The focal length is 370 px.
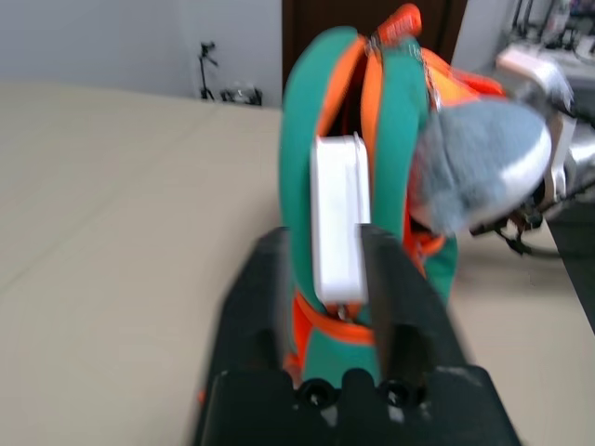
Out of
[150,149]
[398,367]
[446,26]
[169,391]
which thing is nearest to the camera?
[398,367]

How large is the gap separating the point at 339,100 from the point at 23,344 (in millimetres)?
328

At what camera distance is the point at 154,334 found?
33.1cm

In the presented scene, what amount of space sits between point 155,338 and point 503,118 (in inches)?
12.30

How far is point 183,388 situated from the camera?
0.957ft

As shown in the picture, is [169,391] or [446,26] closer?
[169,391]

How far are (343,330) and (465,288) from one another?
22.5cm

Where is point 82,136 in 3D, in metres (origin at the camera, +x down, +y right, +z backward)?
(-0.153, -0.374, -0.631)

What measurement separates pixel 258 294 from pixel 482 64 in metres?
2.202

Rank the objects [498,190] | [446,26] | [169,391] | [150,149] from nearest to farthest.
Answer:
[498,190], [169,391], [150,149], [446,26]

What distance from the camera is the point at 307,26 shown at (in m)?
1.899

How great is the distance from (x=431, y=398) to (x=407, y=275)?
0.037 meters

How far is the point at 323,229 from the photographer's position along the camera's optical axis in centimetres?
18.3

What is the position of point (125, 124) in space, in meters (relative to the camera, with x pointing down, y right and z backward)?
(-0.187, -0.323, -0.680)

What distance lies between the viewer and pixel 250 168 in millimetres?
579

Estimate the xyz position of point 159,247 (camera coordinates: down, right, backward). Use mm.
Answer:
(27, -160, -422)

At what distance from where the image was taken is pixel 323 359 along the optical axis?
241mm

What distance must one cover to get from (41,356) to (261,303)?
1.031 feet

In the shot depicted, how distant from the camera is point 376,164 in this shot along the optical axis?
0.191 m

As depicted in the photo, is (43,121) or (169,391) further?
(43,121)

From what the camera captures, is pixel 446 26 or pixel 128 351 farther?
pixel 446 26

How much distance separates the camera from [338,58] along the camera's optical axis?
0.212 m

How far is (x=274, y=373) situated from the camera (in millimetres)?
66
